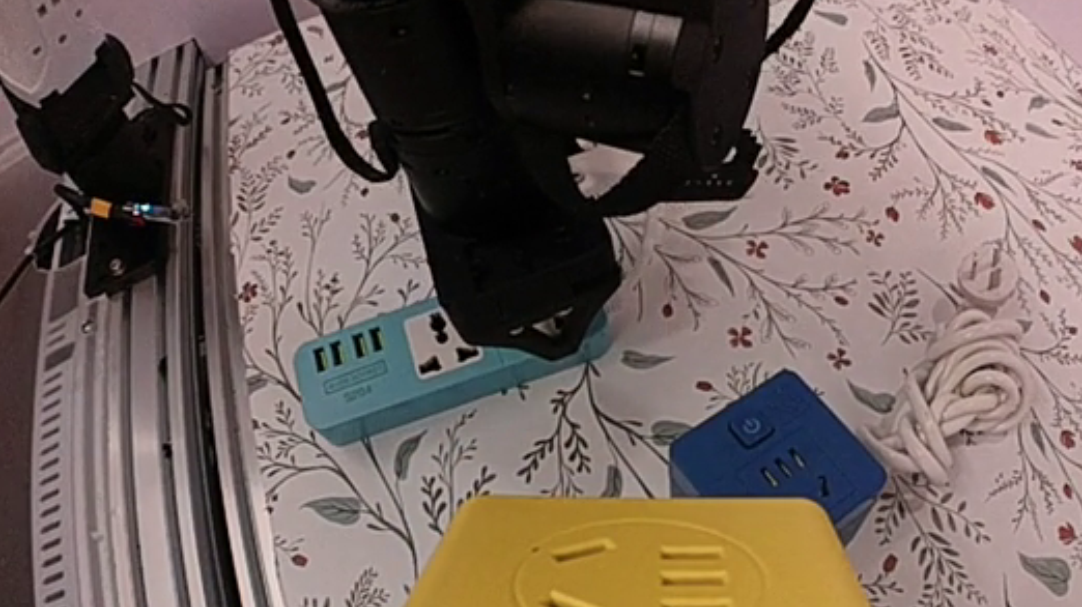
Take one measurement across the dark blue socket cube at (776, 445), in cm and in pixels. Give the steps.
Real size ≈ 7.0 cm
Opposite edges: (699, 425), (885, 475)
Size in the image = √((885 - 699)² + (475 - 425)²) = 193 px
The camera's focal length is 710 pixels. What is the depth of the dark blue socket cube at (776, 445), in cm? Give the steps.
Depth = focal length × real size / size in the image = 710 × 7.0 / 193 = 25.8 cm
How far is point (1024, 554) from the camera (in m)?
0.312
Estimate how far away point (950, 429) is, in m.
0.310
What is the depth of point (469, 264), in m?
0.248
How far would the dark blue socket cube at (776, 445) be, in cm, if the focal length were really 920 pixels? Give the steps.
Depth = focal length × real size / size in the image = 920 × 7.0 / 193 = 33.4 cm
